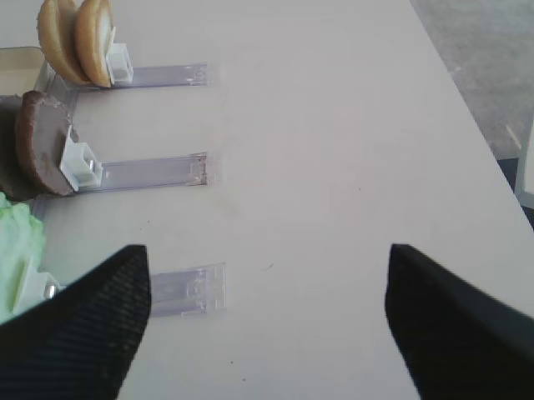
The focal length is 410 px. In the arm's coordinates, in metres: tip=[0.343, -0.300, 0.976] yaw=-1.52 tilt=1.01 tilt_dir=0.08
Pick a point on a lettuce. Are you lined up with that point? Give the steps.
Lettuce: at (18, 249)
Where the gripper would land if it went straight down: (276, 395)
Gap right in the picture ≈ -0.179 m
Gap up in the picture ≈ 0.083 m
Picture right, in the arm's axes = (cos(yaw), sin(yaw)) = (cos(-1.52), sin(-1.52)) = (0.051, -0.999)
Picture up, in the arm's axes = (-sin(yaw), cos(yaw)) = (0.999, 0.051)
Move = gap right · picture right + gap up · picture up = -0.179 · (0.051, -0.999) + 0.083 · (0.999, 0.051) = (0.074, 0.183) m
New position = tip + move = (0.343, -0.300) + (0.074, 0.183) = (0.417, -0.117) m
Length of the move = √(0.074² + 0.183²) = 0.197 m
Lined up (within 0.02 m)? 0.197 ≥ 0.02, so no
